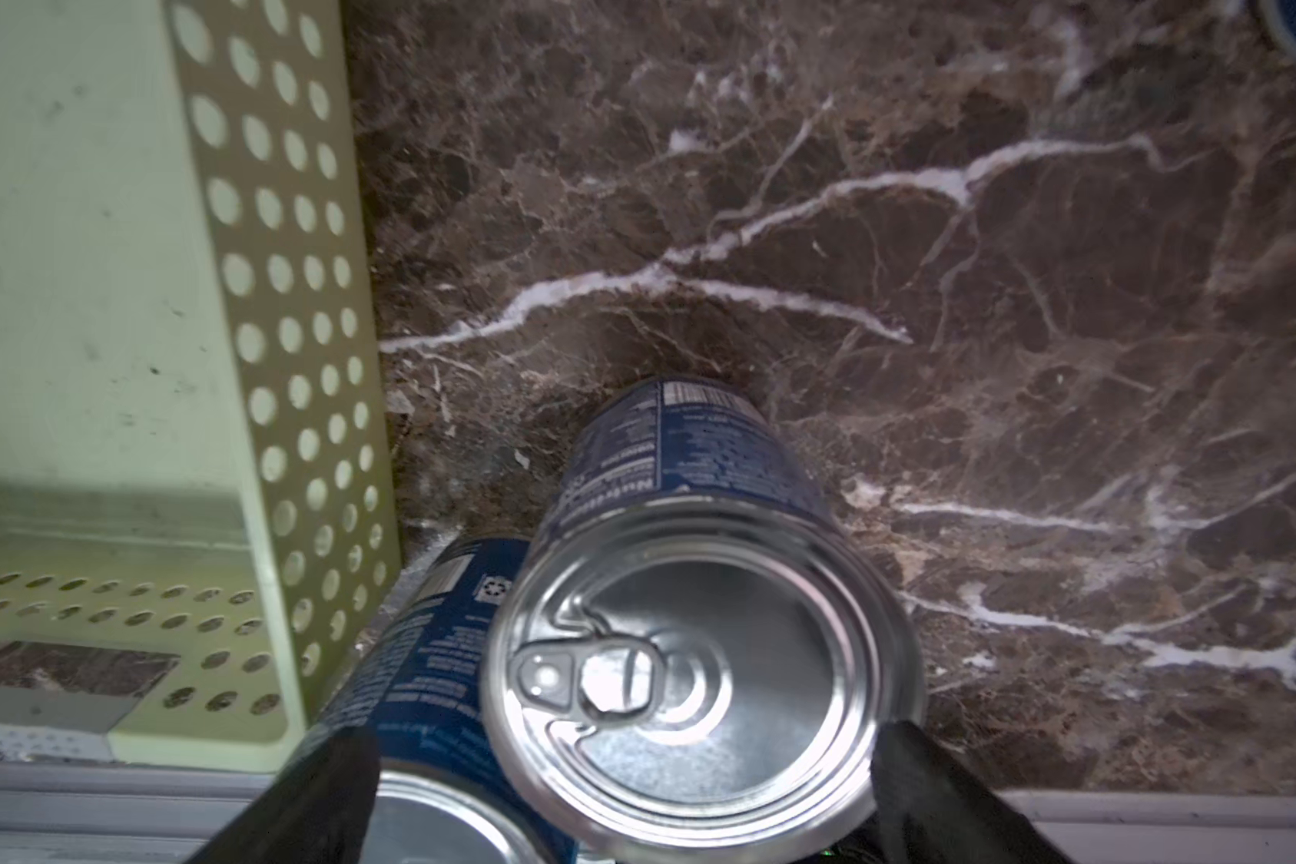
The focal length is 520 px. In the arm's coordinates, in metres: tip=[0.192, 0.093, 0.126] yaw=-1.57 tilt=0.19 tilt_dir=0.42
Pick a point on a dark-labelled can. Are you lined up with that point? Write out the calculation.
Dark-labelled can: at (702, 660)
Going straight down, the gripper lands at: (621, 739)
Gap right in the picture ~ 0.014 m
Gap up in the picture ~ 0.016 m
Picture right, in the arm's axes = (cos(yaw), sin(yaw)) = (cos(-1.57), sin(-1.57)) = (0.001, -1.000)
Picture up, in the arm's axes = (-sin(yaw), cos(yaw)) = (1.000, 0.001)
Move = gap right * picture right + gap up * picture up = 0.014 * (0.001, -1.000) + 0.016 * (1.000, 0.001) = (0.016, -0.014) m
Target = tip + move = (0.192, 0.093) + (0.016, -0.014) = (0.208, 0.079) m
Length of the move = sqrt(0.016**2 + (-0.014)**2) = 0.021 m
Lined up (within 0.02 m)? 0.021 >= 0.02, so no
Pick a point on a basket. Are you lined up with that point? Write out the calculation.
Basket: at (144, 529)
Going straight down, the gripper lands at: (621, 739)
Gap right in the picture ~ -0.225 m
Gap up in the picture ~ -0.018 m (as if seen from straight overhead; perspective puts the point's pixel above the landing spot)
Picture right, in the arm's axes = (cos(yaw), sin(yaw)) = (cos(-1.57), sin(-1.57)) = (0.001, -1.000)
Picture up, in the arm's axes = (-sin(yaw), cos(yaw)) = (1.000, 0.001)
Move = gap right * picture right + gap up * picture up = -0.225 * (0.001, -1.000) + (-0.018) * (1.000, 0.001) = (-0.018, 0.225) m
Target = tip + move = (0.192, 0.093) + (-0.018, 0.225) = (0.174, 0.318) m
Length of the move = sqrt((-0.018)**2 + 0.225**2) = 0.226 m
Lined up (within 0.02 m)? 0.226 >= 0.02, so no
